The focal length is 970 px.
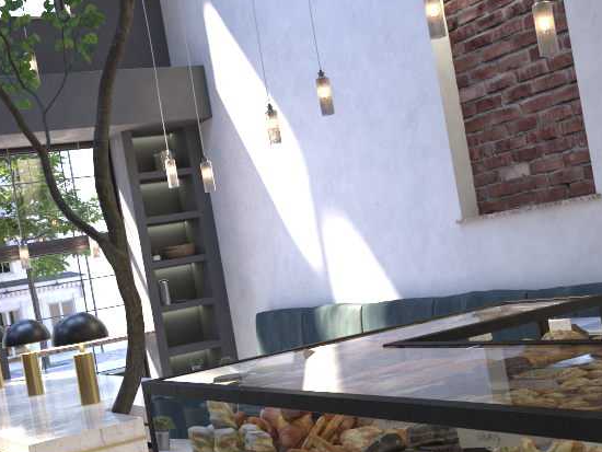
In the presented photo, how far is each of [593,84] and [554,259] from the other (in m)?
1.03

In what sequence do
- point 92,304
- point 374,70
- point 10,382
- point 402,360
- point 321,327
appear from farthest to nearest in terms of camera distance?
1. point 92,304
2. point 321,327
3. point 374,70
4. point 10,382
5. point 402,360

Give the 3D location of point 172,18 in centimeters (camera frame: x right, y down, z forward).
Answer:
(-128, -206, 971)

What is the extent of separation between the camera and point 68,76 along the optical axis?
8.58 m

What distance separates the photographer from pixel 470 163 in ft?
20.8

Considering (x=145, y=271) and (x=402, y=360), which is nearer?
(x=402, y=360)

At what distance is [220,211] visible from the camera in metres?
9.35

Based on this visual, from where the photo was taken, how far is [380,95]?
270 inches

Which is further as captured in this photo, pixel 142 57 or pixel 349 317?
pixel 142 57

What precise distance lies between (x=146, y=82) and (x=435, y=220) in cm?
359

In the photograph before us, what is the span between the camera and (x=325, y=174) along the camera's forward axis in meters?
7.62

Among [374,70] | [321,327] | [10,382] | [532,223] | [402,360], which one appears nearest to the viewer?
[402,360]

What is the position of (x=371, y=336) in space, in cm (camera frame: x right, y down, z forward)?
(19, 30, 263)

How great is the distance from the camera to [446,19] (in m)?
6.37

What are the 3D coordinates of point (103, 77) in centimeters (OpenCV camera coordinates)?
(-78, -59, 386)

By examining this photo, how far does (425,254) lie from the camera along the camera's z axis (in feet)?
21.8

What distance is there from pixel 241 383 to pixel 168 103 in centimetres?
719

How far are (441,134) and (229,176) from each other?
3.18 metres

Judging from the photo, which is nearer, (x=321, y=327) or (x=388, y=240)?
(x=388, y=240)

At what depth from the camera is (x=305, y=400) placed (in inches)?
66.4

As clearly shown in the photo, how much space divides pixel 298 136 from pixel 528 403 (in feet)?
22.0

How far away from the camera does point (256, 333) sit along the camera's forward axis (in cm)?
864

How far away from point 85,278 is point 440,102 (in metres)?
4.35
